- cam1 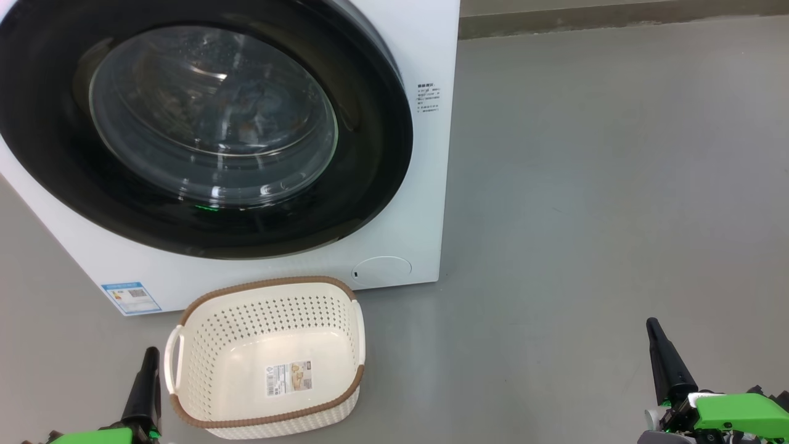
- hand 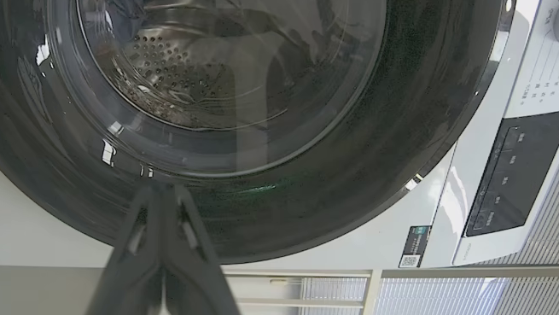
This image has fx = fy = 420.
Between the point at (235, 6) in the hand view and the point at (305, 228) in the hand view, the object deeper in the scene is the point at (305, 228) in the hand view.
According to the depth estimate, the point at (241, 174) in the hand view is 39.7 cm from the camera.
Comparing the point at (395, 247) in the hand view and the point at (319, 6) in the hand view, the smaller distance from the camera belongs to the point at (319, 6) in the hand view.
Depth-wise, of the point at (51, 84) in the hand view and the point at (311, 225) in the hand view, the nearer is the point at (51, 84) in the hand view.
